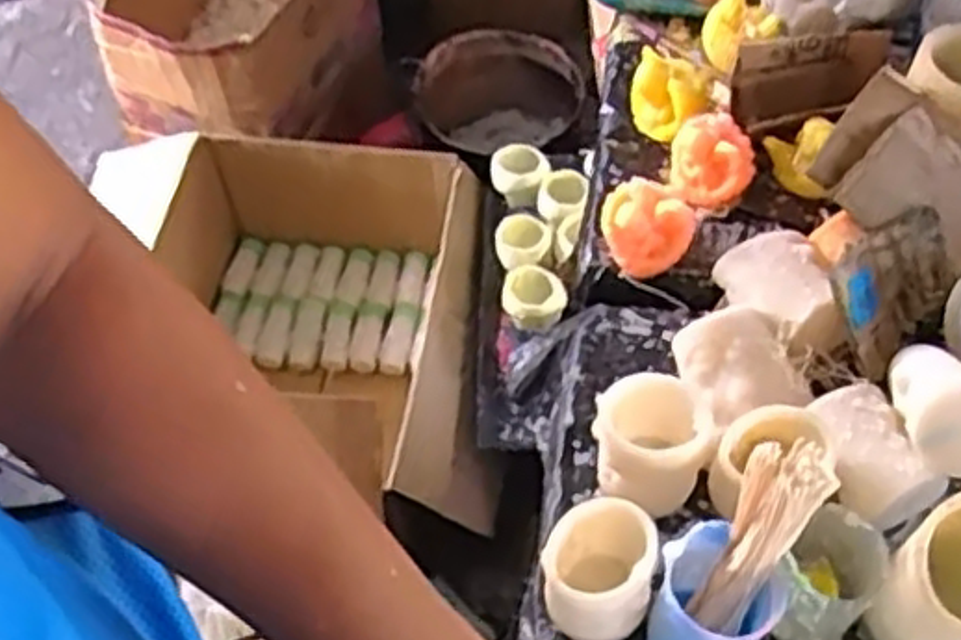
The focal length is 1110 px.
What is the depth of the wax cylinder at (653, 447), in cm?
74.7
